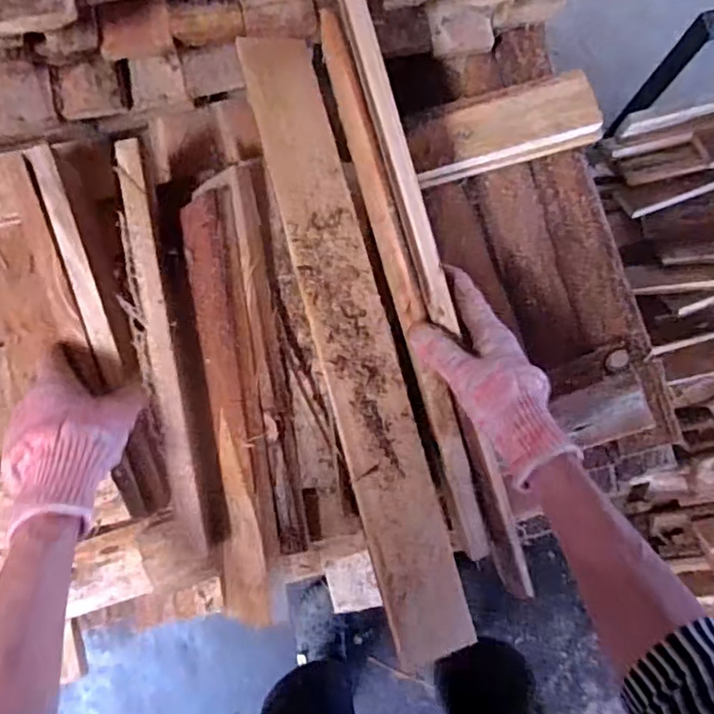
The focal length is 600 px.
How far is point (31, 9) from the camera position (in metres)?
0.448

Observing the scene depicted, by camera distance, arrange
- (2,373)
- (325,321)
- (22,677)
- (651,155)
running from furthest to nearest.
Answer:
1. (651,155)
2. (2,373)
3. (325,321)
4. (22,677)

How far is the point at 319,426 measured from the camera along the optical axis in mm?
520

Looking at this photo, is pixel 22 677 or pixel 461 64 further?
pixel 461 64

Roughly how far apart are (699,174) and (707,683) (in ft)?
3.043

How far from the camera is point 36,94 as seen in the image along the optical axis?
0.575m

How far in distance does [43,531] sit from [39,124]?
400mm

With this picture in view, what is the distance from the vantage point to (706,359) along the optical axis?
105.9cm

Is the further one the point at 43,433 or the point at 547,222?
the point at 547,222

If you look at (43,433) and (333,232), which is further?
(333,232)

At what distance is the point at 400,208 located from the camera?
1.613 ft

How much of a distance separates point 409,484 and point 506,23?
485 millimetres

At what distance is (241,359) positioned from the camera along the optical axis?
0.508 m

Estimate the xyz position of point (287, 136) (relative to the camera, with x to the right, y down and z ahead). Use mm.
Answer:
(-61, -194, 530)

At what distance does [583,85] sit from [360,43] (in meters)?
0.260

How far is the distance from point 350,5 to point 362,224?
0.573ft

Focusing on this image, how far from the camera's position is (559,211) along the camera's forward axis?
2.086ft

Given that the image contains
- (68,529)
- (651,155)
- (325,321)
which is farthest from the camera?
(651,155)

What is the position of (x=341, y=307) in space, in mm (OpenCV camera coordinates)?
(-13, -41, 506)

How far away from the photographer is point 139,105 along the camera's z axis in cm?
59.7

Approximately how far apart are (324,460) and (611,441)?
0.964ft

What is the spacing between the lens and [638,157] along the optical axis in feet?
3.426

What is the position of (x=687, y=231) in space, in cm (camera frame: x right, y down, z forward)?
(55.8, -21.2, 102.0)
